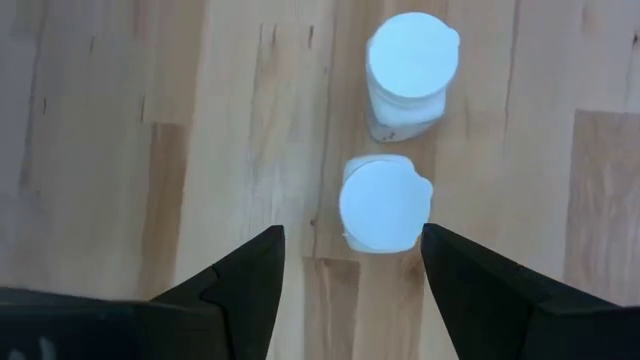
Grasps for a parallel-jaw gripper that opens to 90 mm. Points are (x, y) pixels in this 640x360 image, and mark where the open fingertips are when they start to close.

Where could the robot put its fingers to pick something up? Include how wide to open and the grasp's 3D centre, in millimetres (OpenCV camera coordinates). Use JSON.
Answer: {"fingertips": [[364, 268], [392, 144]], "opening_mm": 64, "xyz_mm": [28, 12, 164]}

